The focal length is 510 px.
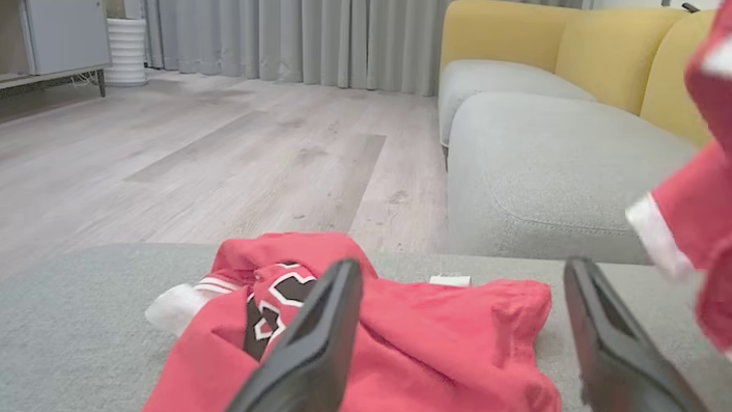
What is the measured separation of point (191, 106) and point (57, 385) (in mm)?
2593

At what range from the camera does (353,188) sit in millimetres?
1705

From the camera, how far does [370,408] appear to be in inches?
8.27

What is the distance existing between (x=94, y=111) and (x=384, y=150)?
4.417 ft

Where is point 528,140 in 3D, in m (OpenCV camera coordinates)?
(0.305, -0.124, 0.932)

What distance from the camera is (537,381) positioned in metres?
0.227

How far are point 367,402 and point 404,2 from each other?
3.576 metres

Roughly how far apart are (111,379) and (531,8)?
9.417ft

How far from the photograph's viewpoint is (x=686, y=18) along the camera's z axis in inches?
54.78

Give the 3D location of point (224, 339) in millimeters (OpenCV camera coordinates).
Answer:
(-64, 62, 245)

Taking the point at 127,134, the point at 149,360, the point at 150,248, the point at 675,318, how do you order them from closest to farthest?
the point at 149,360 < the point at 675,318 < the point at 150,248 < the point at 127,134

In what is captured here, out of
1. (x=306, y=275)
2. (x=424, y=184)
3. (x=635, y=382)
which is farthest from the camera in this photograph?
(x=424, y=184)

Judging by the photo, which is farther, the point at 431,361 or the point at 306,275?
the point at 306,275

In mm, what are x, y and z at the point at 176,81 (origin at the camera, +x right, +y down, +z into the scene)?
(-1127, -751, 3368)

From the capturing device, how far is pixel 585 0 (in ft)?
10.666

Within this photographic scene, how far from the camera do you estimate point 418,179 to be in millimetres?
1822

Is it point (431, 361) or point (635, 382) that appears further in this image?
point (431, 361)

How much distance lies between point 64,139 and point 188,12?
1903 millimetres

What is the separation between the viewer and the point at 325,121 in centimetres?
261.4

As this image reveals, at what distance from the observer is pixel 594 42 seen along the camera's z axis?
2.024 meters

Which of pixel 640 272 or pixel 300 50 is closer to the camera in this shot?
pixel 640 272

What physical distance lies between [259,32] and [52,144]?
6.379 feet

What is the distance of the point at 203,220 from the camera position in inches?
55.71
